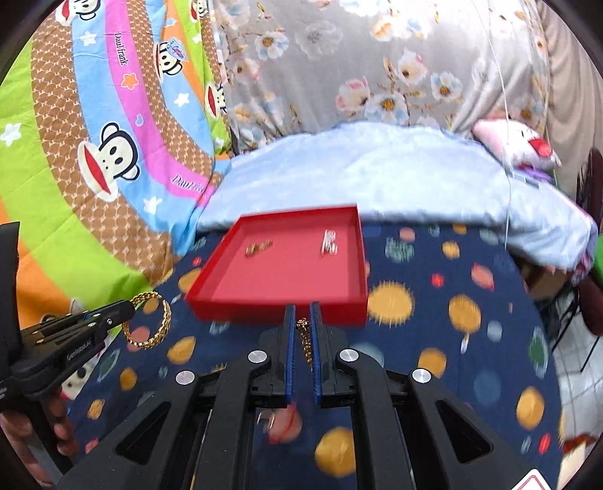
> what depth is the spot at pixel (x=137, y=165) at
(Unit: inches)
around 19.1 in
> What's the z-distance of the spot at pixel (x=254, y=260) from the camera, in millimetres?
around 421 mm
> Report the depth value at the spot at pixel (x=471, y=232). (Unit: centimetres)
around 38.2 cm
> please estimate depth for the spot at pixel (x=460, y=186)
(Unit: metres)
around 0.488 m
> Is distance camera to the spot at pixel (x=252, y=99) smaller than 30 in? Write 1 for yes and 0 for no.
0
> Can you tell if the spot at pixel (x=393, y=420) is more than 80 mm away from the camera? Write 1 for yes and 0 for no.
0
